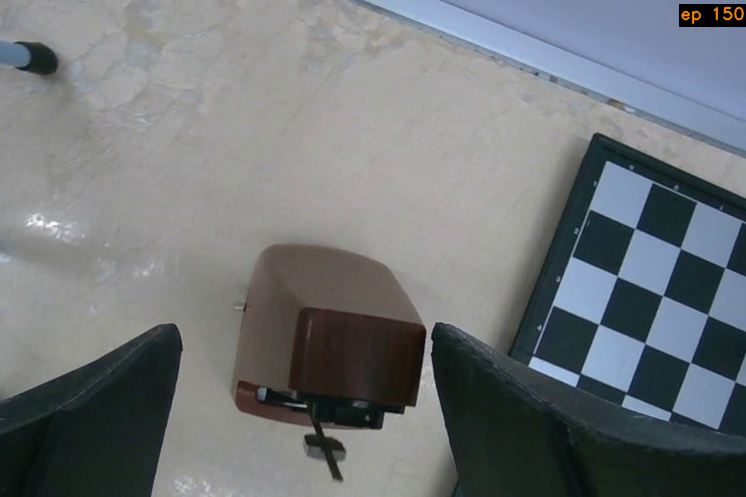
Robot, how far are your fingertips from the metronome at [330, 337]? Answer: 0.6 inches
